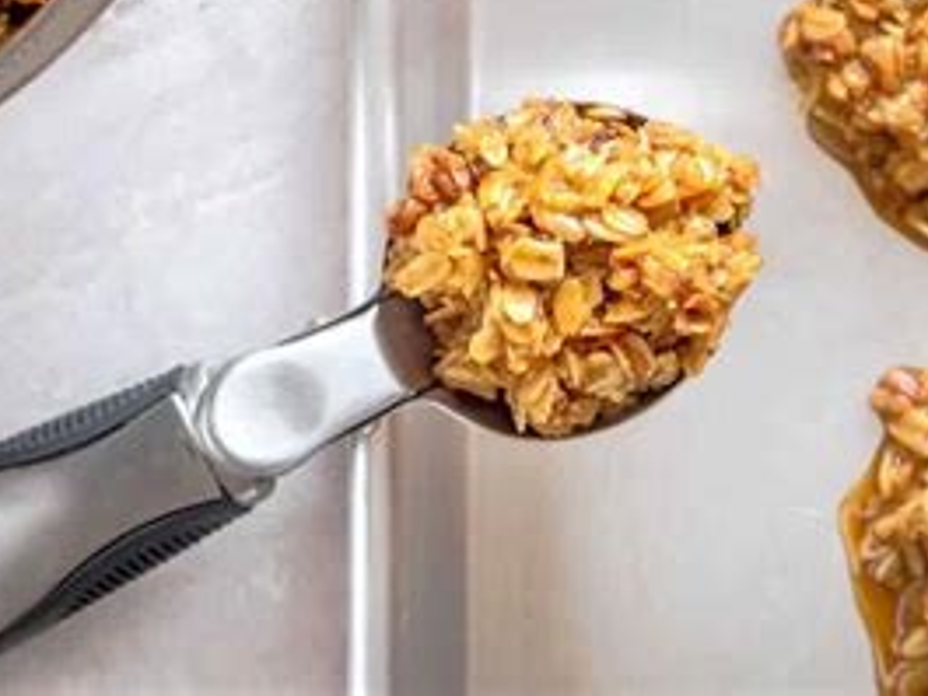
the scoop of oatmeal dough at <572, 257> camera range (millimeters) = 543
camera-to-pixel <814, 145> distance (millimeters) = 614
sensor-to-pixel <614, 201> distance (millimeters) = 542
